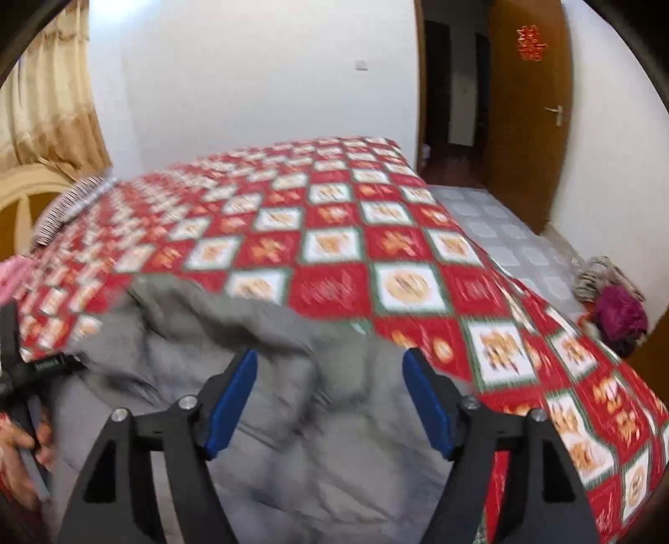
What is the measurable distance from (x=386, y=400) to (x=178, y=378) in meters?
0.185

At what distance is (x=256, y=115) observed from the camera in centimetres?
147.8

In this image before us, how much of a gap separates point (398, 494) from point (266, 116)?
1947 millimetres

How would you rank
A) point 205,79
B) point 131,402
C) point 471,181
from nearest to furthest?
1. point 131,402
2. point 205,79
3. point 471,181

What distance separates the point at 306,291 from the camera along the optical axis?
0.307 metres

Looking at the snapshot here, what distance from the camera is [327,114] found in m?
1.501

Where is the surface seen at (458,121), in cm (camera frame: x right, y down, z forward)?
(143.5, -176.1, 209.8)

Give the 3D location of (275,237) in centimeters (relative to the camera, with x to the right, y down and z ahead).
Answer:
(-7.8, -7.4, 39.9)

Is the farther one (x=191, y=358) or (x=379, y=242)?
(x=379, y=242)

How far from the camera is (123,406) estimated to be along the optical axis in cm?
17.6

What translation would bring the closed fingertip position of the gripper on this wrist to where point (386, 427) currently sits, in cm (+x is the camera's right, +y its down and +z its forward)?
(4.2, 6.4, 3.0)

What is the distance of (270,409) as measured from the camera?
0.177 meters

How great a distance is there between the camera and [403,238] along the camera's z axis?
0.374 m

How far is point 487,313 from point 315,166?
1.858 feet

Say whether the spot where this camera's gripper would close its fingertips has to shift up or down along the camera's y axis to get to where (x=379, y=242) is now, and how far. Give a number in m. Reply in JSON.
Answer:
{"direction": "up", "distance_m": 0.099}

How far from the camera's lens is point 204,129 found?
58.86 inches

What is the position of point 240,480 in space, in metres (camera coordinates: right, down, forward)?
(-0.059, 0.135, 0.134)

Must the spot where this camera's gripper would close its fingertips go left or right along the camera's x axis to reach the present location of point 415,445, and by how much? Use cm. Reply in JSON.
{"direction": "right", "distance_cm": 6.1}

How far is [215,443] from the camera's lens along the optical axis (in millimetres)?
63

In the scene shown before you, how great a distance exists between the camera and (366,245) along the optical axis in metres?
0.367

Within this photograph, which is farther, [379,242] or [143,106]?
[143,106]

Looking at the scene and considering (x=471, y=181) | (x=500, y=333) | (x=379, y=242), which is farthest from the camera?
(x=471, y=181)

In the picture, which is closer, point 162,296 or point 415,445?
point 415,445

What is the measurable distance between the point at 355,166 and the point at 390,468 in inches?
25.62

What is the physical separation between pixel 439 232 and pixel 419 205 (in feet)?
0.324

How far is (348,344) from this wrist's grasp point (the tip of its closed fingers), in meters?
0.098

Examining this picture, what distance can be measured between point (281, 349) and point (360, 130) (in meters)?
1.805
